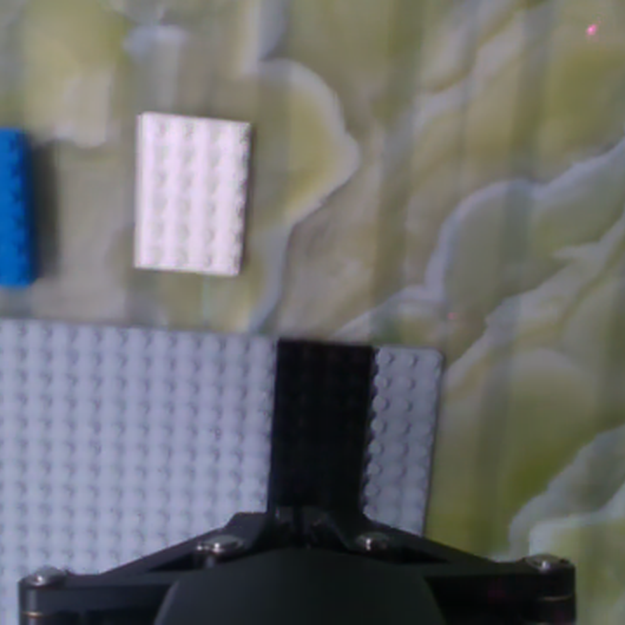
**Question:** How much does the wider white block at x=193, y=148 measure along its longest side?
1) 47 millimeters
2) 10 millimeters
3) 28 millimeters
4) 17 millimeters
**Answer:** 1)

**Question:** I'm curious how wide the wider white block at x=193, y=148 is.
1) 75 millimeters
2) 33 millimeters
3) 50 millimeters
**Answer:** 2)

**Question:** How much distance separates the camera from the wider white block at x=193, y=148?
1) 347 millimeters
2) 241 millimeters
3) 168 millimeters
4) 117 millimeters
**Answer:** 2)

